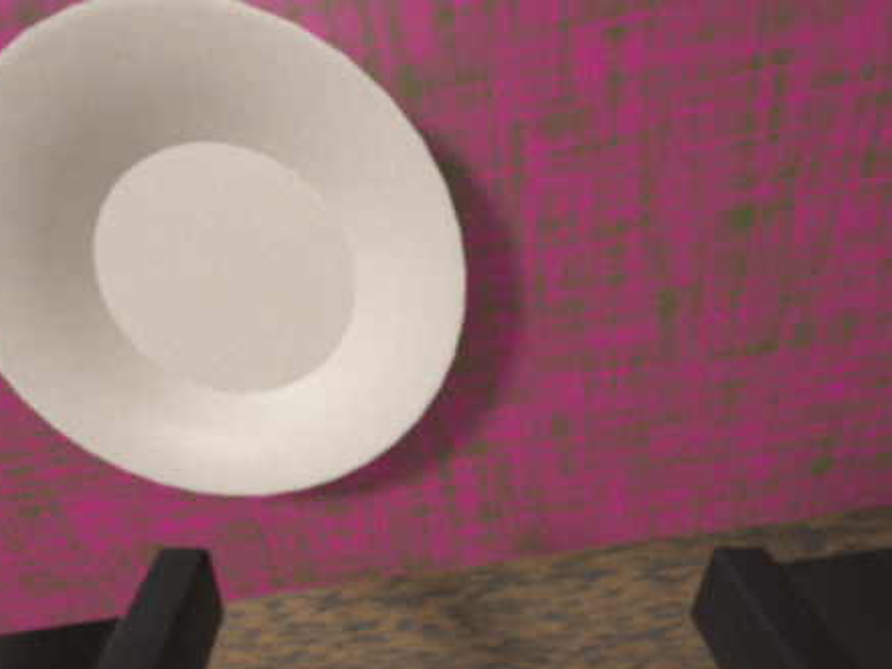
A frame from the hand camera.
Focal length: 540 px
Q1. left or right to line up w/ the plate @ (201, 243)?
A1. Left

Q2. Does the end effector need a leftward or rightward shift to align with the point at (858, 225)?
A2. Right

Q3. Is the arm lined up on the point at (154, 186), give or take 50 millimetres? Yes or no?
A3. No

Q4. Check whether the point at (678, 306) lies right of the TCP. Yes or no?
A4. Yes

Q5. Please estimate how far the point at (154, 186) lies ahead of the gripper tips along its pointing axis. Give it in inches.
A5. Approximately 3.5 inches

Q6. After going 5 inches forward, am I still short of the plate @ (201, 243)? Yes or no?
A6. No

